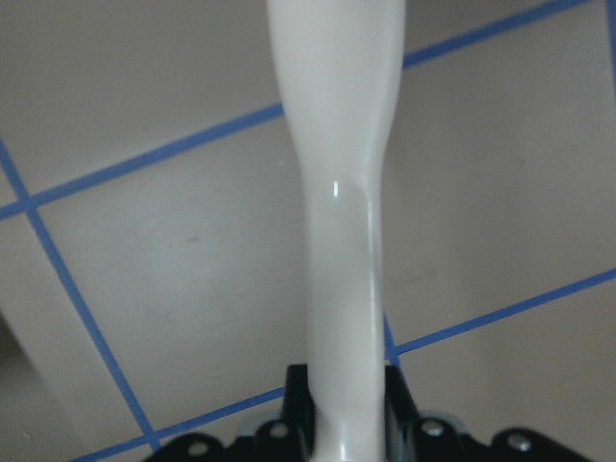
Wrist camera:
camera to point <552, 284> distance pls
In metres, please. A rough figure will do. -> Around 0.41 metres
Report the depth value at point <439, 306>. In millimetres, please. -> Around 407 millimetres
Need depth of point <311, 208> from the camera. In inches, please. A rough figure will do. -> Around 5 inches
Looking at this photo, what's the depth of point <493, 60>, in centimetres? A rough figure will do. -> Around 35 centimetres
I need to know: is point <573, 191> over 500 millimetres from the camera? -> No
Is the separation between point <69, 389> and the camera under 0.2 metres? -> No
